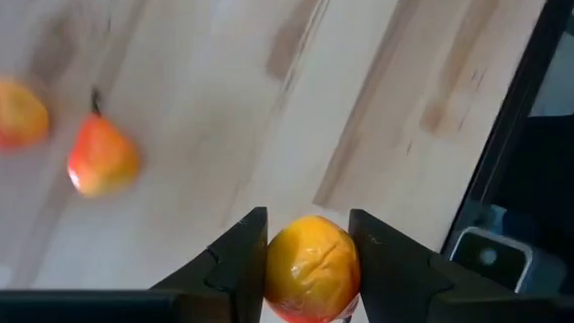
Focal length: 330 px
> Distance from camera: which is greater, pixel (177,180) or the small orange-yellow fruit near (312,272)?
pixel (177,180)
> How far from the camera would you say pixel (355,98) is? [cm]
approximately 19.5 cm
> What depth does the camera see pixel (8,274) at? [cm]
approximately 15.8 cm
